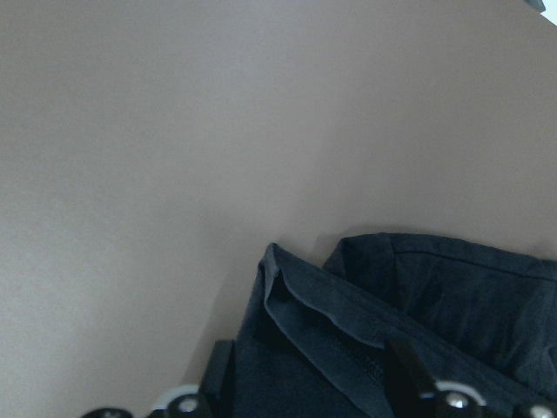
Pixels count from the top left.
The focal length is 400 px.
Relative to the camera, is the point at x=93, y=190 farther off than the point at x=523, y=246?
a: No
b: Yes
a
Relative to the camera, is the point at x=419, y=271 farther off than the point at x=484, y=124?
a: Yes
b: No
b
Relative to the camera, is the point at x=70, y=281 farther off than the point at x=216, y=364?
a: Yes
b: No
a
